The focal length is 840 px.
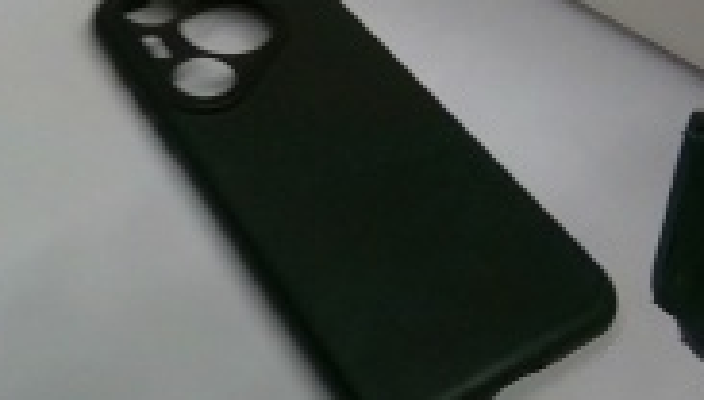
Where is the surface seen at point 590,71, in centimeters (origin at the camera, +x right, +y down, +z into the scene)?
(7.5, -4.2, 28.3)

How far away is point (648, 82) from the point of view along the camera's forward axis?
28.4cm

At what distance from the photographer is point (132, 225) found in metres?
0.219

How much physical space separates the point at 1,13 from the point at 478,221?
0.164m

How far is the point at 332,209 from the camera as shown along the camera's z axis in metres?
0.221

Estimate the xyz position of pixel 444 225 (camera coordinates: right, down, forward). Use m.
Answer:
(0.023, 0.006, 0.224)

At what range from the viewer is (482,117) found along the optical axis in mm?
263

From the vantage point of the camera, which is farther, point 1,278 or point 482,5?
point 482,5

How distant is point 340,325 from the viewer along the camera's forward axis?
7.92 inches

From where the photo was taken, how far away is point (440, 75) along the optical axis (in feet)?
0.892

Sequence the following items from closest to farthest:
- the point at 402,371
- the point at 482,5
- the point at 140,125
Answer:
the point at 402,371
the point at 140,125
the point at 482,5

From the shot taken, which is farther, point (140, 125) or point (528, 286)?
point (140, 125)

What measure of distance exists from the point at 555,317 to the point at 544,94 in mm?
86

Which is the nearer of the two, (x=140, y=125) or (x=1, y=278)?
(x=1, y=278)

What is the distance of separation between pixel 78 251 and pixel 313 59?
0.300 ft

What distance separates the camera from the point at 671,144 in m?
0.269

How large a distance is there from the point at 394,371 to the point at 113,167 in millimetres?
94

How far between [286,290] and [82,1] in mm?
131

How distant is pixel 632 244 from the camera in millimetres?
244

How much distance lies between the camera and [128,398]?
0.626 ft

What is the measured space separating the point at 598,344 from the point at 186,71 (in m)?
0.132

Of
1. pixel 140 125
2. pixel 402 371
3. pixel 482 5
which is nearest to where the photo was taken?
pixel 402 371

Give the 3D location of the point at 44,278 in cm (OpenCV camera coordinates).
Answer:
(-7.7, 2.0, 20.4)
